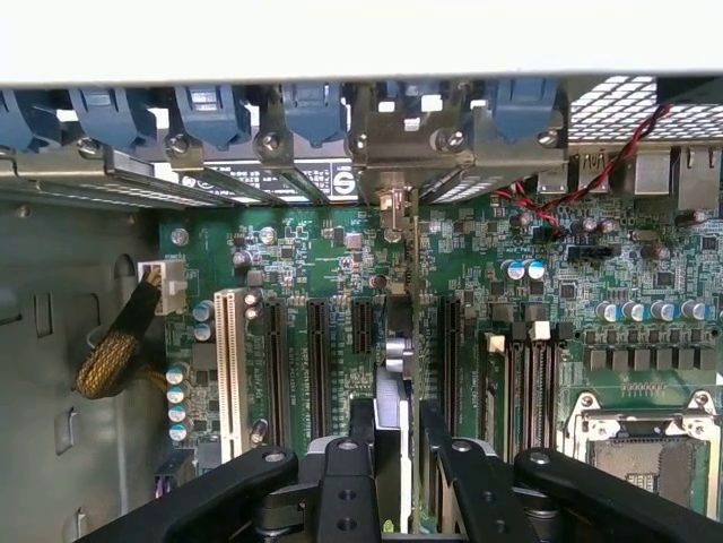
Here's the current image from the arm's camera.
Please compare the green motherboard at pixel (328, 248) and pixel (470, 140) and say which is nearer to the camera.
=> Pixel (470, 140)
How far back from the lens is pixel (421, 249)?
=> 20.9 cm
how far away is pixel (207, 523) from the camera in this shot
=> 8.1 cm
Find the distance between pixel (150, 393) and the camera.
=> 21.0 cm
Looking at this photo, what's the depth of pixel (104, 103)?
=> 8.4 cm
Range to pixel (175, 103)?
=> 9.4 cm
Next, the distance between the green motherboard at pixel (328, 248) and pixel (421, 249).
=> 4.4 cm
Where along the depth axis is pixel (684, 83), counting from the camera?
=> 7.4 cm
